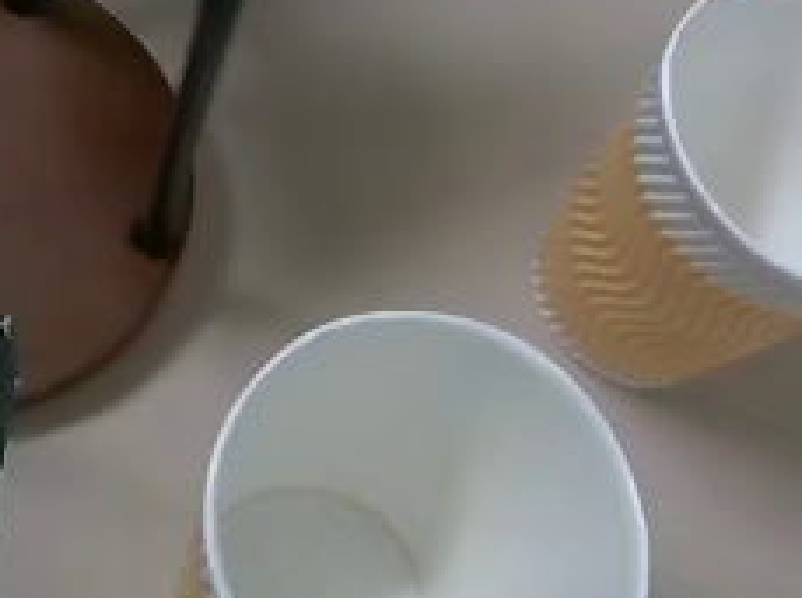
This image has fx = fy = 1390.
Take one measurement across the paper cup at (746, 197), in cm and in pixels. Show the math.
Physical span ≈ 6.9 cm
Opposite edges: (676, 27), (801, 331)
Span in pixels = sqrt((801 - 676)^2 + (331 - 27)^2) = 329 px
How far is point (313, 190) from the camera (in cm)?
32.9
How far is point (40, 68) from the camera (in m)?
0.318
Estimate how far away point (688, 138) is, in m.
0.319
